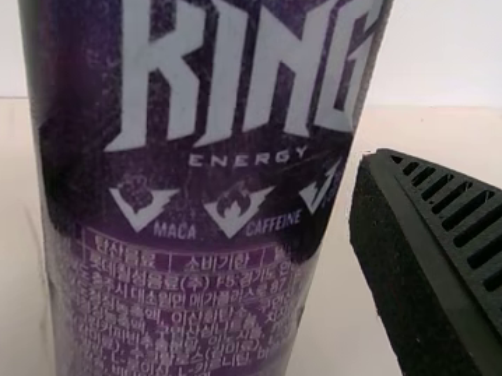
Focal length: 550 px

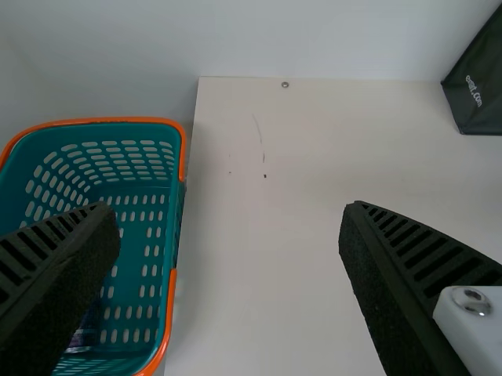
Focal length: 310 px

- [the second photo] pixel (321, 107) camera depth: 570 mm
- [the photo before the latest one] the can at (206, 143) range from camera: 74 mm
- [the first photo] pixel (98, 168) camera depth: 78 mm
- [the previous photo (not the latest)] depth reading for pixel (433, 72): 334 mm
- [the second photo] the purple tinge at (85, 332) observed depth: 477 mm
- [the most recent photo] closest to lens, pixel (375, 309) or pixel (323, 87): pixel (375, 309)
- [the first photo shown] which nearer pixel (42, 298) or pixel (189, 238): pixel (189, 238)
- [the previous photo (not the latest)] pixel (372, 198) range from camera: 111 mm
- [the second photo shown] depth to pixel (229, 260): 438 mm
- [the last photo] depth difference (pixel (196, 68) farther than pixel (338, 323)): 183 mm
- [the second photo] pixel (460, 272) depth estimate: 75 mm
